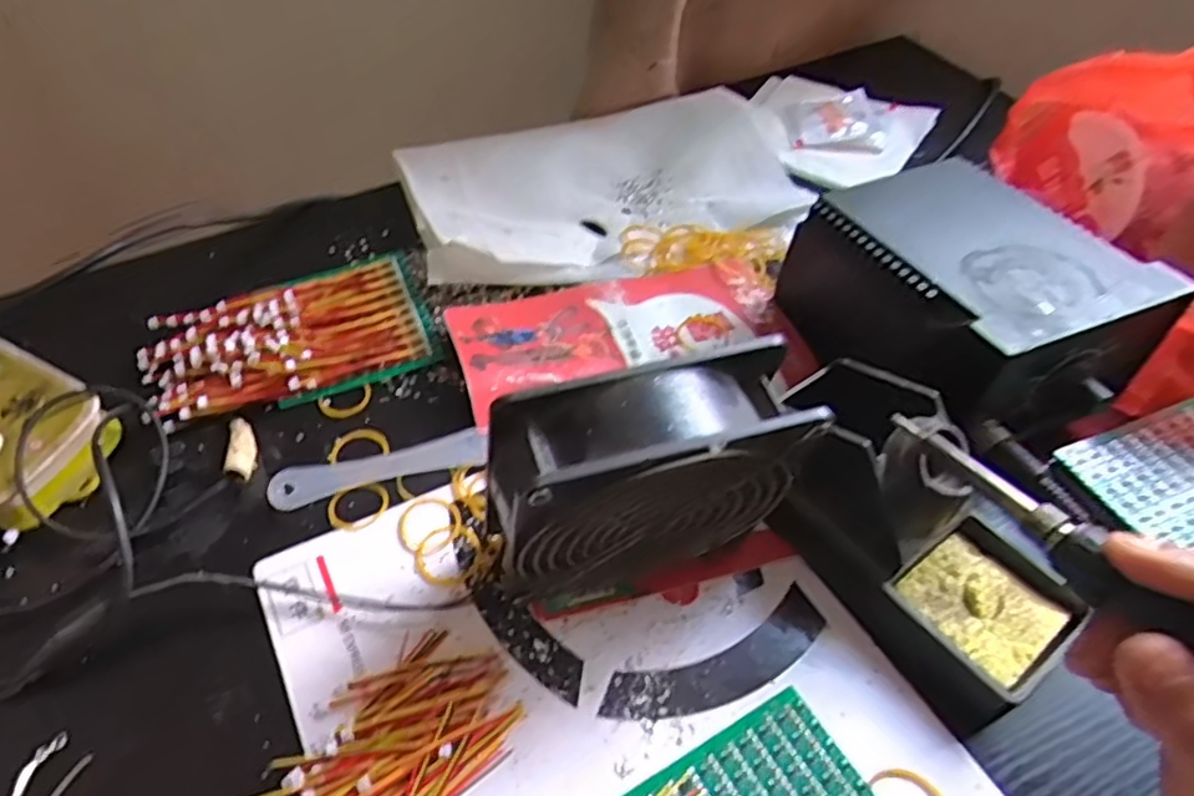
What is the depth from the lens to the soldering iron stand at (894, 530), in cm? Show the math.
Opposite edges: (788, 389), (1044, 676)
Real size across the line of sight ≈ 17.2 cm
Size in pixels = √((1044 − 788)² + (676 − 389)²) = 385 px
Focal length ≈ 740 px
Depth = focal length × real size ÷ size in pixels = 740 × 17.2 ÷ 385 = 33.1 cm
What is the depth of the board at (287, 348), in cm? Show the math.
Opposite edges: (141, 380), (421, 305)
Real size across the line of sight ≈ 17.5 cm
Size in pixels = √((421 − 141)² + (380 − 305)²) = 290 px
Depth = focal length × real size ÷ size in pixels = 740 × 17.5 ÷ 290 = 44.7 cm
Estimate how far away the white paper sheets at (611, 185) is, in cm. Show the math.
Opposite edges: (426, 270), (817, 195)
Real size across the line of sight ≈ 28.4 cm
Size in pixels = √((817 − 426)² + (270 − 195)²) = 398 px
Depth = focal length × real size ÷ size in pixels = 740 × 28.4 ÷ 398 = 52.8 cm
